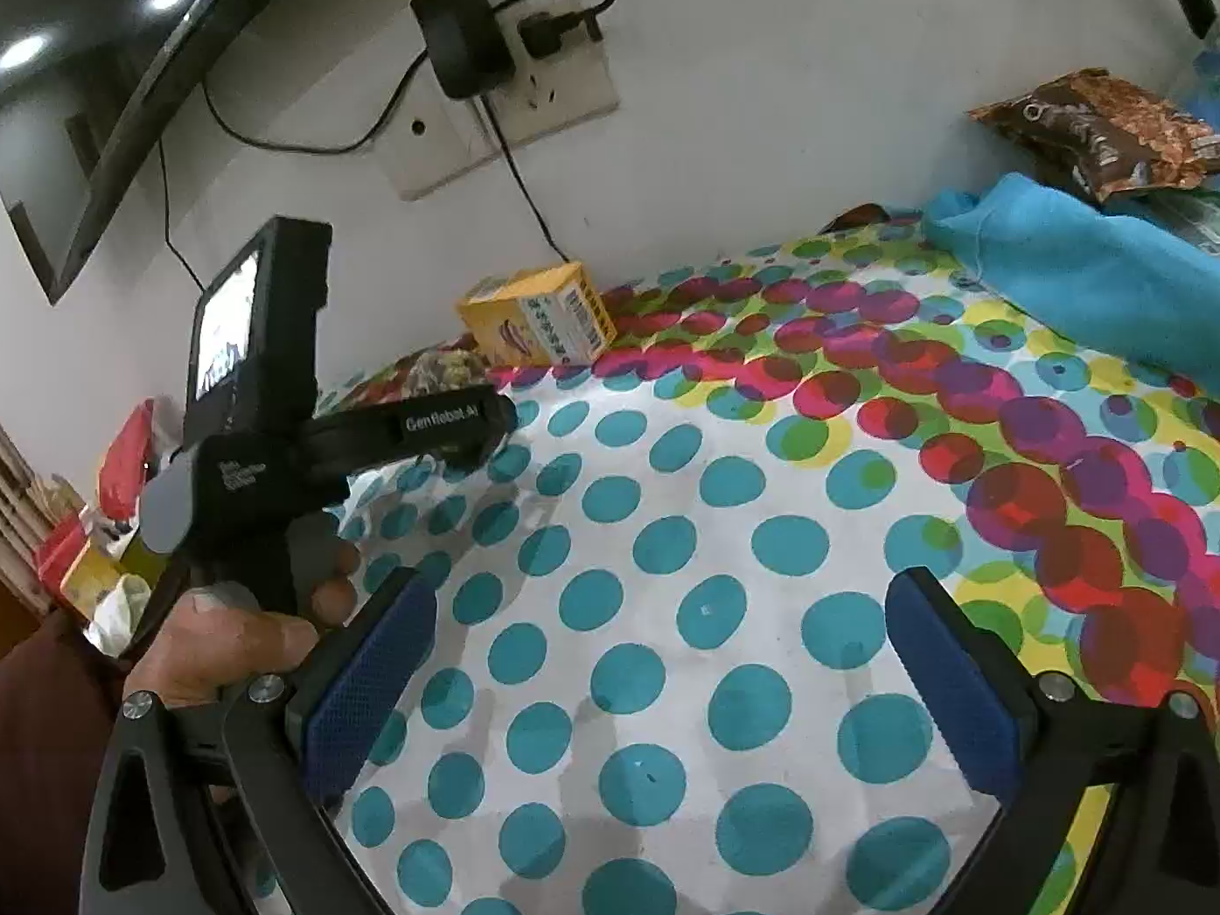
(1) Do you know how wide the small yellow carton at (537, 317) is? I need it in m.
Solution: 0.06
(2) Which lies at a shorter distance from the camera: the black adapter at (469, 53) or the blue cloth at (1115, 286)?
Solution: blue cloth
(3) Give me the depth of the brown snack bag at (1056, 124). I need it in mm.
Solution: 182
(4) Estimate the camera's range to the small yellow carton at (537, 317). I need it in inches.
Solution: 11
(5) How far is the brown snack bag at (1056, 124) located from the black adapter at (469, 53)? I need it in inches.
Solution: 12
